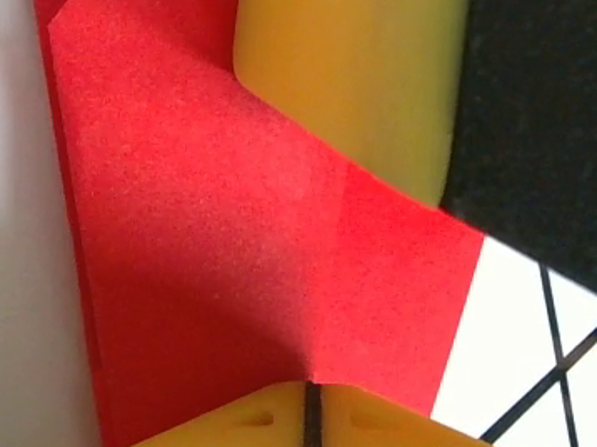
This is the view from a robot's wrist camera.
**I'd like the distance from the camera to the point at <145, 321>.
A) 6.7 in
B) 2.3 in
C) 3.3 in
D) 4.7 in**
C

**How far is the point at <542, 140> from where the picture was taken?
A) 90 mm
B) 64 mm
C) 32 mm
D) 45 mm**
D

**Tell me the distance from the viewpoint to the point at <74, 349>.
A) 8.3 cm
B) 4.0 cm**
A

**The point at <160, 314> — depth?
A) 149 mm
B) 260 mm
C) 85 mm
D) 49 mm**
C

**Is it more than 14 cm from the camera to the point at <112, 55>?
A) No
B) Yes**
A

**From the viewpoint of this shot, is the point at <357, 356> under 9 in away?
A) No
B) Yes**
B

